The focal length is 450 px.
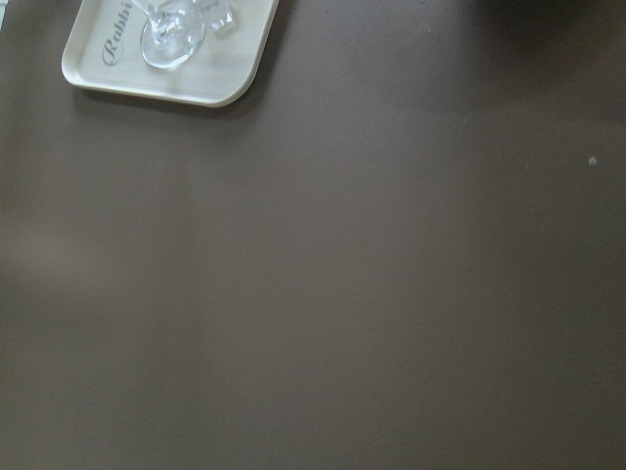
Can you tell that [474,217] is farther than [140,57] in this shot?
No

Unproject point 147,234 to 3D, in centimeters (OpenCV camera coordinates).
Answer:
(-13.7, -0.3, 37.5)

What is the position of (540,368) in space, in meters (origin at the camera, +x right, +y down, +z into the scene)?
(0.128, 0.074, 0.256)

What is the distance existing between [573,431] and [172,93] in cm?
37.6

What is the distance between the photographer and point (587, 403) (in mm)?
246

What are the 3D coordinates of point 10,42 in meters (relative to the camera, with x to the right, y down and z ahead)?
(-0.334, -0.215, 0.497)

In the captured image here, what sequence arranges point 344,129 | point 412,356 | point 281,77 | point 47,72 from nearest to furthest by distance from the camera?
point 412,356, point 344,129, point 281,77, point 47,72

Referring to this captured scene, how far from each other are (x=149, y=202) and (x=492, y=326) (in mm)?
281

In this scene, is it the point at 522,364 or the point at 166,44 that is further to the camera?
the point at 166,44

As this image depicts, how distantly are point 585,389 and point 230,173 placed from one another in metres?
0.276

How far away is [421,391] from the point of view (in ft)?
0.908

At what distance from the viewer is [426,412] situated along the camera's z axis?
0.897 ft

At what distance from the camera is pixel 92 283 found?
38.5cm

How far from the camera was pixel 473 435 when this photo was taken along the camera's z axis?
263mm

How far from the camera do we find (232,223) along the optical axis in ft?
1.141

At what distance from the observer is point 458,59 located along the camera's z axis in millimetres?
312

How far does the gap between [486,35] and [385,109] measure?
82 millimetres

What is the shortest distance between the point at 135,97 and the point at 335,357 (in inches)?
11.69

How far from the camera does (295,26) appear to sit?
369mm

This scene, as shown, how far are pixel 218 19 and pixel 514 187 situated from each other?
27.9cm

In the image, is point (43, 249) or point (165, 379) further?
point (43, 249)

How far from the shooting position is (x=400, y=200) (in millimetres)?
305

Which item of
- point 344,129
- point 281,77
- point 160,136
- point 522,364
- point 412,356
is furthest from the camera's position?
point 160,136
